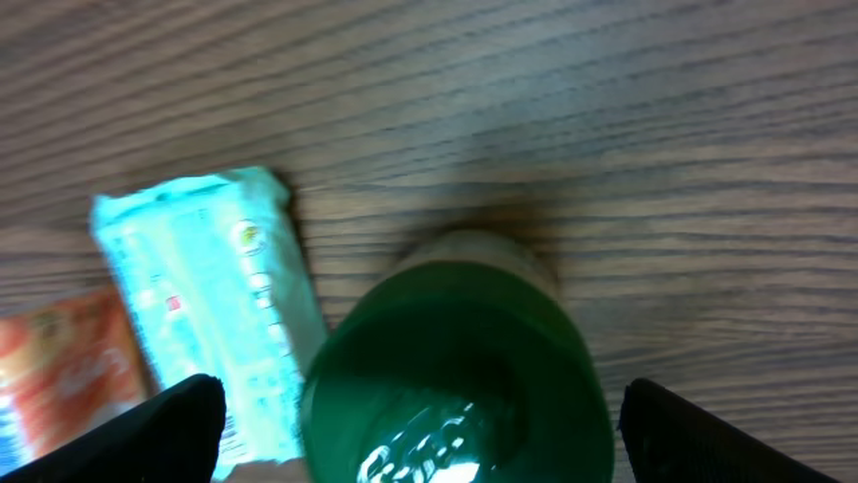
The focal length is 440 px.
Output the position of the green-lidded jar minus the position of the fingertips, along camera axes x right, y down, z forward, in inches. 0.2, -0.2, -0.4
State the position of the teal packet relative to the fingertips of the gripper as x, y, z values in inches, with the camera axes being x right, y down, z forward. -3.2, -1.4, 2.2
